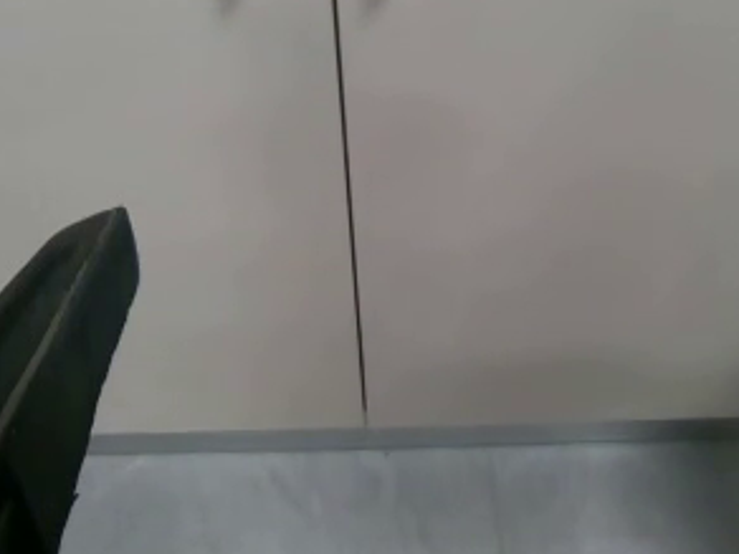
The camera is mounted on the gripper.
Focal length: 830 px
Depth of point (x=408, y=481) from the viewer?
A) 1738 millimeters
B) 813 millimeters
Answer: B
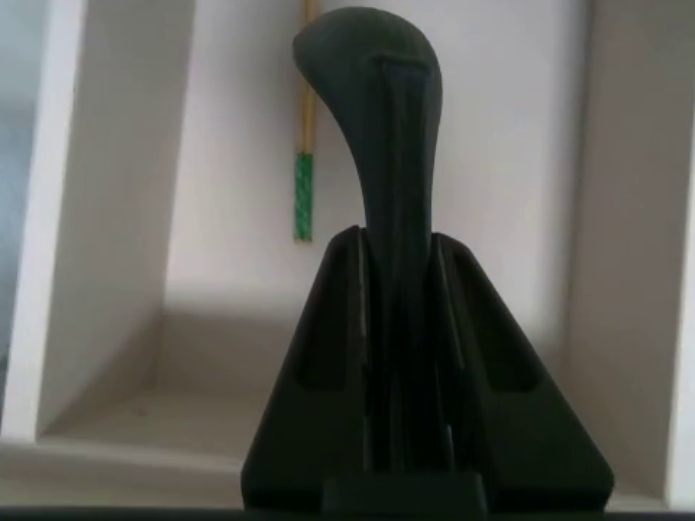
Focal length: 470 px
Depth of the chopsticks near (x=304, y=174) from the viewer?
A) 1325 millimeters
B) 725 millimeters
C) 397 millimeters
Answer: C
